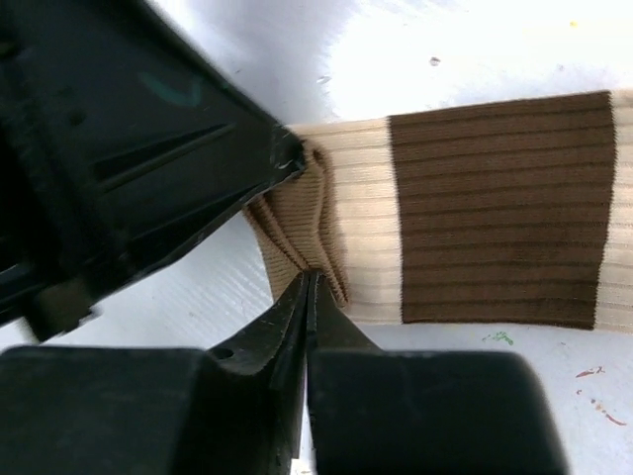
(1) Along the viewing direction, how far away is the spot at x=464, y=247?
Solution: That's 14.1 cm.
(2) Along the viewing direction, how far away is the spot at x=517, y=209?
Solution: That's 13.4 cm.
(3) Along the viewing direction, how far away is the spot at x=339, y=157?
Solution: That's 14.9 cm.
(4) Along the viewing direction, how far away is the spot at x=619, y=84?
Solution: That's 12.2 cm.
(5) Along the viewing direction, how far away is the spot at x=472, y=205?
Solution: That's 13.8 cm.
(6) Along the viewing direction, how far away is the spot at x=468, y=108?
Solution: That's 13.4 cm.
